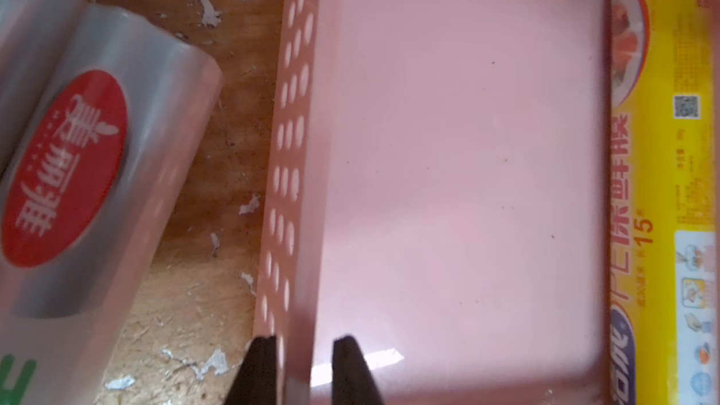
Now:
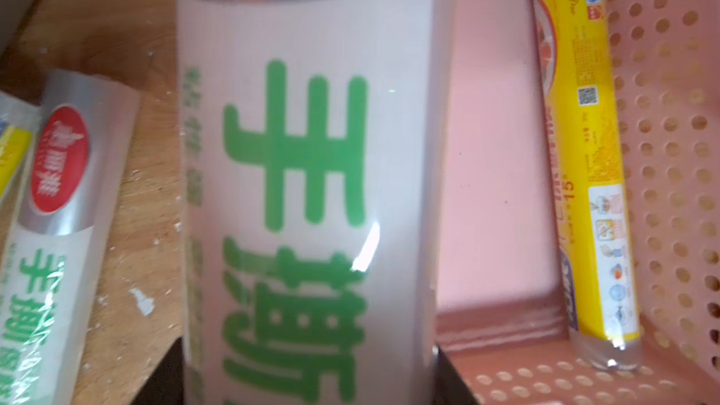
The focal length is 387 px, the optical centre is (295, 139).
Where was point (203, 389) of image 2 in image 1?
moved
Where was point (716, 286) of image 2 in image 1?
out of view
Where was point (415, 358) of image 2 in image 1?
moved
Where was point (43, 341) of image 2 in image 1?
out of view
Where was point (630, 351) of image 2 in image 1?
out of view
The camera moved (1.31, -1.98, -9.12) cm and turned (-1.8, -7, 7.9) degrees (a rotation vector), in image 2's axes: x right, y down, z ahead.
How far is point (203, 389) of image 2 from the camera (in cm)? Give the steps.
In image 1: it moved, so can't triangulate
Depth: about 6.2 cm
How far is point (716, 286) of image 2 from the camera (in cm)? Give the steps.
In image 1: out of view, so can't triangulate
Depth: about 22.6 cm
